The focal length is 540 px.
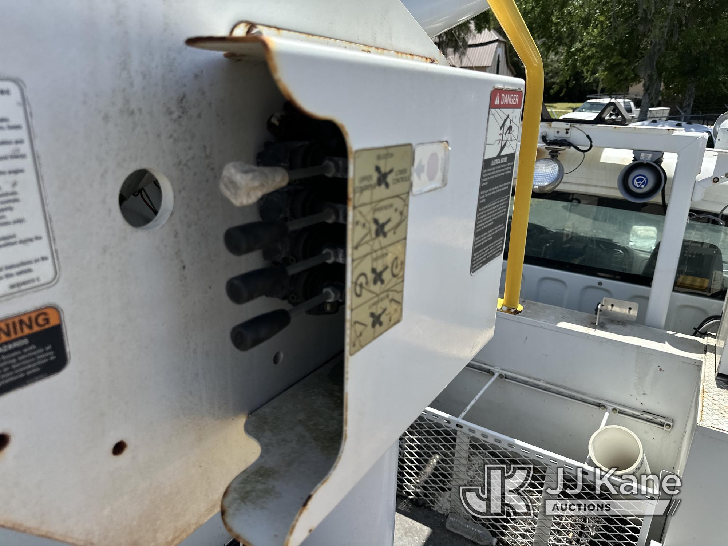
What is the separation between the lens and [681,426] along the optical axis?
244cm

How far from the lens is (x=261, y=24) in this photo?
2.47ft

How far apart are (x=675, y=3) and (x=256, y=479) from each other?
13.5m

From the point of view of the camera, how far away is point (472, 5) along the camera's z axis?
1445 mm

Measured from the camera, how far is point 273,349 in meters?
0.98

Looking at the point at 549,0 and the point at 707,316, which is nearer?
the point at 707,316

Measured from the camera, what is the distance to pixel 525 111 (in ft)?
5.11

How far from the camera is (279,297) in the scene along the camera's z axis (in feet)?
2.84

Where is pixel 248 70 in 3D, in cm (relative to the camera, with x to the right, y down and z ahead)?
(-17, -29, 78)

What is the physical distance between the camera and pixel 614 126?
8.46ft

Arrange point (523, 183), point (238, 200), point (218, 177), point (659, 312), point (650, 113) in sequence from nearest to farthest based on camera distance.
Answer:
point (238, 200)
point (218, 177)
point (523, 183)
point (659, 312)
point (650, 113)

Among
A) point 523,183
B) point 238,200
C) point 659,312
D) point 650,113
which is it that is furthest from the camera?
point 650,113

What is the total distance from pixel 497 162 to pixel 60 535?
3.26 ft

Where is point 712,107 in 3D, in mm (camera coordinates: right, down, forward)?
(10537, -5012, 16328)

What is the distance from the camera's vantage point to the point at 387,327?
799 millimetres

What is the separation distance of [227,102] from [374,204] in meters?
0.26

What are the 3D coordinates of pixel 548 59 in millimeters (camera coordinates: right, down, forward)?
(5829, -6763, 17109)

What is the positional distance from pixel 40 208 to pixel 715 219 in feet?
10.4

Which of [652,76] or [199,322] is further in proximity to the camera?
[652,76]

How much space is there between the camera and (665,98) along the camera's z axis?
1783 centimetres

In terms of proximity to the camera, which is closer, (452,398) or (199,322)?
(199,322)

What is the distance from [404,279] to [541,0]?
14.4 m

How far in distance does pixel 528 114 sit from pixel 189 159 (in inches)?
45.4
